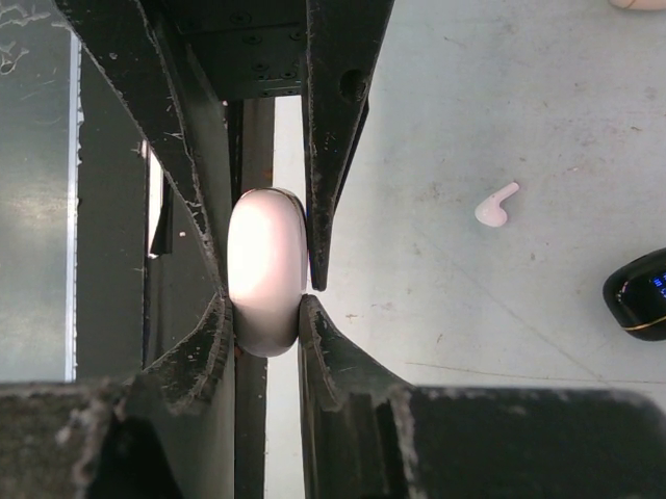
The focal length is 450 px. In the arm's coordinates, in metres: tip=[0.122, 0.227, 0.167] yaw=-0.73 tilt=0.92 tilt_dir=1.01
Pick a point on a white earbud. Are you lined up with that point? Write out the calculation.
White earbud: at (489, 212)
Spot straight below the gripper: (268, 303)
Gap right in the image: about 0.101 m
Gap up in the image: about 0.041 m
Image right, in the arm's axes = (cos(yaw), sin(yaw)) = (cos(-0.73), sin(-0.73)) = (0.745, -0.667)
Image up, in the arm's axes = (-sin(yaw), cos(yaw)) = (0.667, 0.745)
Move = gap right * image right + gap up * image up = 0.101 * (0.745, -0.667) + 0.041 * (0.667, 0.745) = (0.103, -0.037) m
New position = tip + move = (0.122, 0.227) + (0.103, -0.037) = (0.225, 0.190) m
Length of the move = sqrt(0.103^2 + (-0.037)^2) = 0.109 m
Lined up (within 0.02 m)? 0.109 >= 0.02, so no
